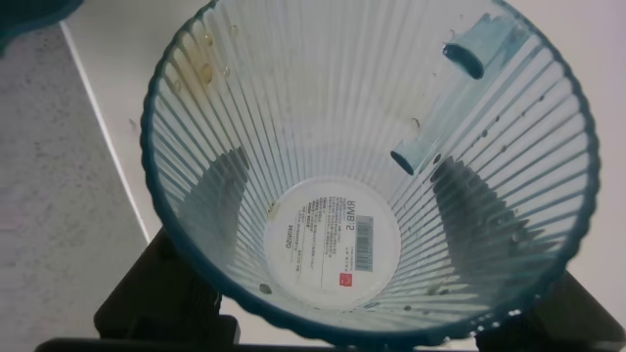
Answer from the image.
Where along the depth axis is the spot at pixel x=131, y=114, counting from the camera?
A: 320 millimetres B: 205 millimetres
-> A
Let me know the depth of the spot at pixel x=129, y=102.
A: 65 millimetres B: 309 millimetres C: 142 millimetres
-> B
How far is the spot at pixel x=622, y=124 from me, looking through this camera?
A: 2042 millimetres B: 489 millimetres C: 240 millimetres D: 1000 millimetres
-> C
Compute the depth of the spot at pixel x=78, y=173 in camera coordinates.
A: 319 millimetres B: 539 millimetres C: 112 millimetres D: 190 millimetres
-> A
Which sits in front relative to the camera, the spot at pixel x=64, y=86 or the spot at pixel x=94, y=122?
A: the spot at pixel x=64, y=86 B: the spot at pixel x=94, y=122
-> A
Find the distance between the spot at pixel x=15, y=308 and the camera.
A: 506 millimetres B: 292 millimetres
-> B
